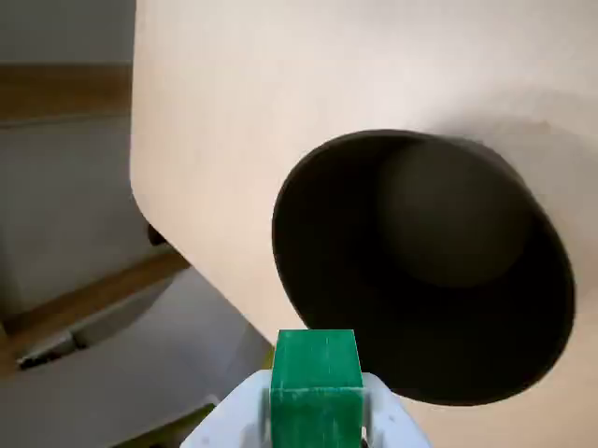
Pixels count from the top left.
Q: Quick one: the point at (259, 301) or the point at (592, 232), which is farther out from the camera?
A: The point at (259, 301)
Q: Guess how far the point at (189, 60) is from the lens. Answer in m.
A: 0.266 meters
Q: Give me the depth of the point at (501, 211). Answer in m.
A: 0.185 meters
